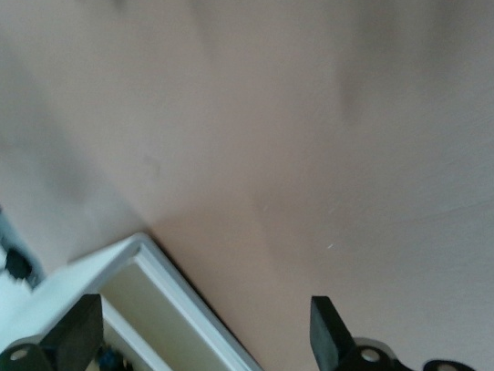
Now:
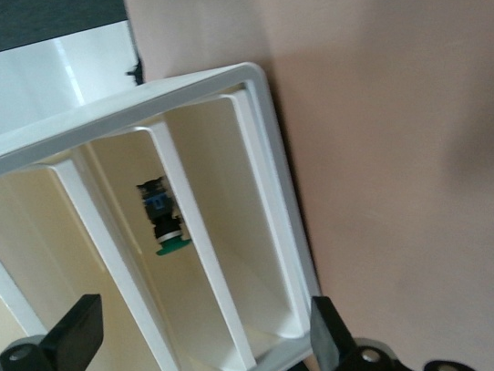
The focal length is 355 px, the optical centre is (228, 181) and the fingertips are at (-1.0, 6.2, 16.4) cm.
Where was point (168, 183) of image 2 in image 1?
[115, 336]
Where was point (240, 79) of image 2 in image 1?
[136, 245]
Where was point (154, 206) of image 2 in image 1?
[106, 364]
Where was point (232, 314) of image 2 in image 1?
out of view
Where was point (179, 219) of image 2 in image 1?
[129, 363]
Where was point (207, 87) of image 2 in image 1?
[118, 261]
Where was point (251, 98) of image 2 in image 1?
[148, 255]
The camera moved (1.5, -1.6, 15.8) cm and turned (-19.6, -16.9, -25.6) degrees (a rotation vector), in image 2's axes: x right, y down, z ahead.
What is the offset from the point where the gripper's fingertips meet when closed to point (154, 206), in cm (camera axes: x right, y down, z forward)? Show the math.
In image 1: (106, 364)
Lens distortion: small
With the camera's turn undone = (106, 364) rotated by (19.6, 16.9, 25.6) degrees = (186, 187)
Parallax in x = 186 − 154 = 32 px
Pixels from centre = 186 − 228 = -42 px
Depth = (focal length × move right − pixels from centre × move ahead) / parallax = (355 × 1.5 − (-42) × 15.8) / 32 = (532.5 − (-663.6)) / 32 = 1196.1 / 32 = 37.4 cm
Right of the camera = (x − centre x) × depth / focal length = (154 − 228) × 37.4 / 355 = -7.8 cm
Down from the camera = (y − centre y) × depth / focal length = (206 − 181) × 37.4 / 355 = 2.6 cm
Offset = (right, down, depth) − fingertips = (-7.8, 2.6, 37.4) − (-1.0, 6.2, 16.4) = (-6.8, -3.6, 21.0) cm
Is that point where the fingertips would close? no
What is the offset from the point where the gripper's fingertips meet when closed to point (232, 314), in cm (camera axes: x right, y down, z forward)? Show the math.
In image 1: out of view, so can't triangulate
Depth by eye ≈ 30.9 cm
Right of the camera = (x − centre x) × depth / focal length = (232 − 228) × 30.9 / 355 = 0.3 cm
Down from the camera = (y − centre y) × depth / focal length = (314 − 181) × 30.9 / 355 = 11.6 cm
Offset = (right, down, depth) − fingertips = (0.3, 11.6, 30.9) − (-1.0, 6.2, 16.4) = (1.3, 5.4, 14.5) cm
Is that point where the fingertips would close? no
